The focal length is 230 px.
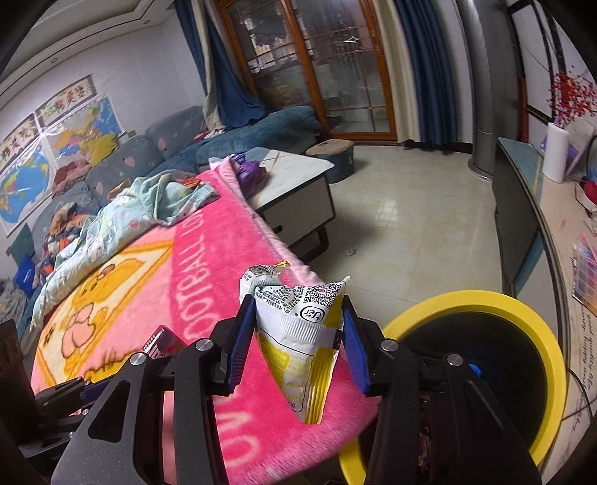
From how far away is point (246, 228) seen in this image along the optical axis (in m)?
0.361

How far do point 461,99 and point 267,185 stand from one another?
1.734 metres

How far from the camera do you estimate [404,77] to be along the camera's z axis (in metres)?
1.267

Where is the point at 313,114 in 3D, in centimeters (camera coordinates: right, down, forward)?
(17.5, -132.8, 207.1)

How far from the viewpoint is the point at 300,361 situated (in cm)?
9.4

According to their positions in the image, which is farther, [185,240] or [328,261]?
[328,261]

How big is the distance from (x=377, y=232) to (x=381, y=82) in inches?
61.30

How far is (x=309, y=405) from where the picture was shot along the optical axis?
0.090m

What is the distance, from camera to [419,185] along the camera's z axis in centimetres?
129.0

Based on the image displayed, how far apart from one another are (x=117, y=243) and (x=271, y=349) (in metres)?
0.583

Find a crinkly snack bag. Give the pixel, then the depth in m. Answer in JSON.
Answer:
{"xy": [302, 336], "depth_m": 0.097}

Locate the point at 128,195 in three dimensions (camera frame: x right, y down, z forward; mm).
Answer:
(-509, -149, 544)

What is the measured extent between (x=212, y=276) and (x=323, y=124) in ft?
7.852

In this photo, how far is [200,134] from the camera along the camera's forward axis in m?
2.463

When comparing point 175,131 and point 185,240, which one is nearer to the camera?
point 185,240

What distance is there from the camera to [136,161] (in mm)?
2040

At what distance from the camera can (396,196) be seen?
4.167 feet

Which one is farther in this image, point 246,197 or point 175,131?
point 175,131
